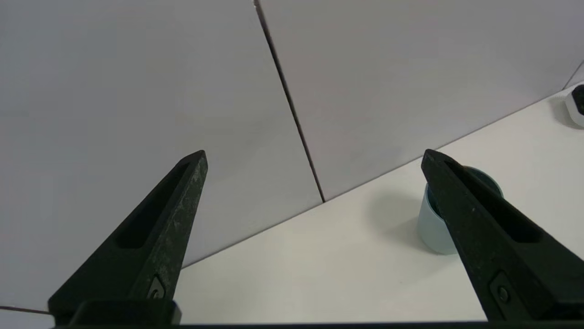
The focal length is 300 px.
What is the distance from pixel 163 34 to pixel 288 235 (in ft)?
1.055

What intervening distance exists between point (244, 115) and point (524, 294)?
229 millimetres

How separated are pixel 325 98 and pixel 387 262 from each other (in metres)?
0.234

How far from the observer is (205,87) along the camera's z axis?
0.744 ft

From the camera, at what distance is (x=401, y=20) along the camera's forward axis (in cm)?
24.3

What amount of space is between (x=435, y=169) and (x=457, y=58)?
0.252m

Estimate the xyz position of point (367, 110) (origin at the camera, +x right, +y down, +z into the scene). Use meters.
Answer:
(0.082, -0.060, 0.319)

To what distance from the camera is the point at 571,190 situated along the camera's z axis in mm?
373

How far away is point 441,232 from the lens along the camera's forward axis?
0.323m

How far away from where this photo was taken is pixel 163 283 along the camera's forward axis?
0.255 ft

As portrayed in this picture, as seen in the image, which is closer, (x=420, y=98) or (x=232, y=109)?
(x=232, y=109)

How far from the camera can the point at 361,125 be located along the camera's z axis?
0.335m

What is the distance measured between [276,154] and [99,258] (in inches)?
10.05

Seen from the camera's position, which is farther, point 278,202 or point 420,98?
point 278,202

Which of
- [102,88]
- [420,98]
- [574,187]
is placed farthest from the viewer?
[574,187]

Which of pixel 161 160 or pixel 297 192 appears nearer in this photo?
pixel 161 160

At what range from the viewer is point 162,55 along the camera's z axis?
196 mm

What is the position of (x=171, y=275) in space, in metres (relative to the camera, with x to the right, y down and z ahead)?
(-0.034, 0.031, 0.083)

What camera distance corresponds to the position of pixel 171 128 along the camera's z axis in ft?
0.803

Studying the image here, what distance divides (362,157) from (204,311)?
0.990ft

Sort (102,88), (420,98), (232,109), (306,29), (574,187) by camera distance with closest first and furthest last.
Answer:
(102,88)
(306,29)
(232,109)
(420,98)
(574,187)

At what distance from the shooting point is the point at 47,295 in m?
0.364

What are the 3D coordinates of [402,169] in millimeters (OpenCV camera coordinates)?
(170, 4, 450)
